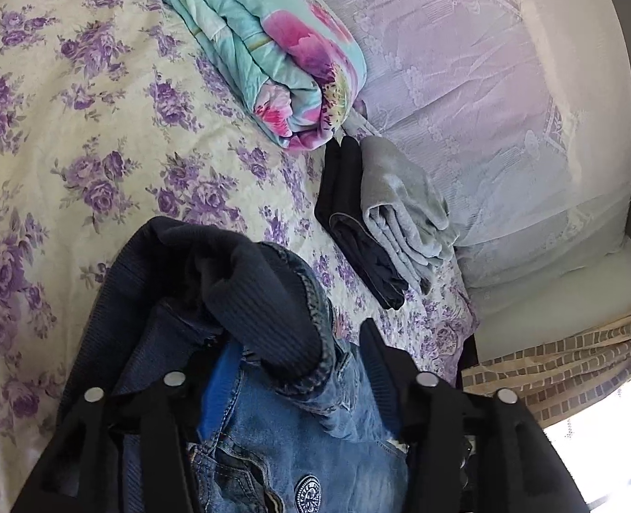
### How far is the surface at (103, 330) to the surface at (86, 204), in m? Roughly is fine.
0.07 m

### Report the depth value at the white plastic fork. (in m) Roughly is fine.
Not visible

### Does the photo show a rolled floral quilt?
Yes

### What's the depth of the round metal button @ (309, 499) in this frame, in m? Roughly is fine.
0.18 m

